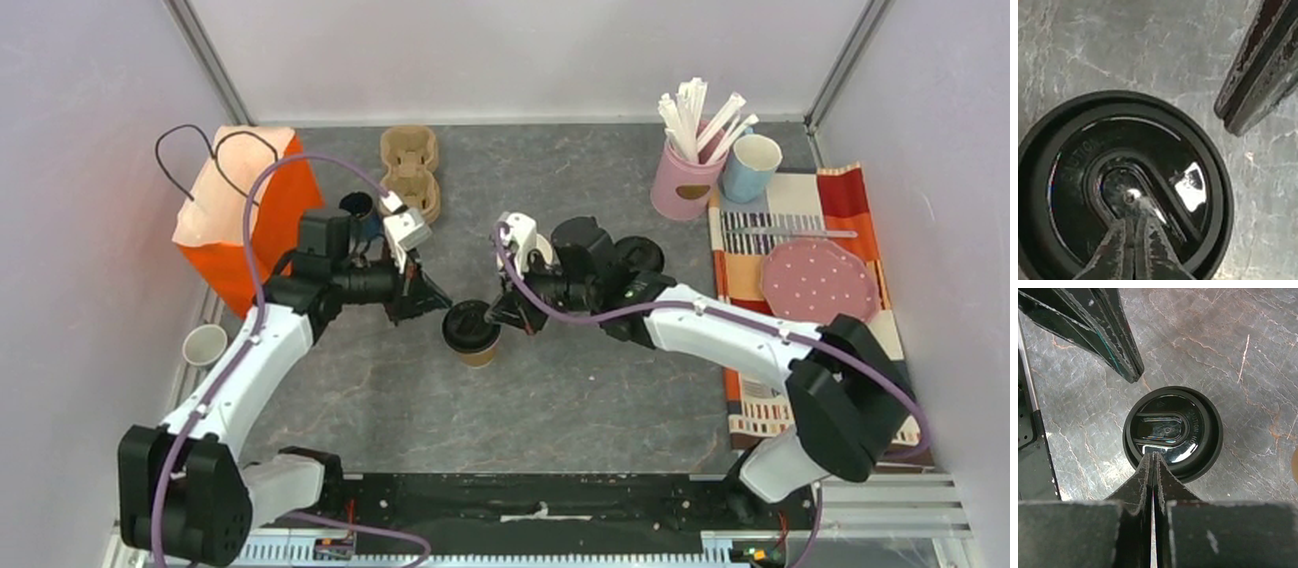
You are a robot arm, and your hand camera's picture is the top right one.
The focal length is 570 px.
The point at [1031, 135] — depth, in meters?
0.210 meters, roughly.
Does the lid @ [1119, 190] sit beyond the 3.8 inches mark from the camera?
yep
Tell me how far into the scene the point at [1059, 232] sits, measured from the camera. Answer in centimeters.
I'd estimate 19.6 centimeters.
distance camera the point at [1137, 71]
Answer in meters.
0.342 meters from the camera.
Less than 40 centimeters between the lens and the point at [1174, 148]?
yep
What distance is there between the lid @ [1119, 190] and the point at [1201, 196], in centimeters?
That's roughly 3.2 centimeters.
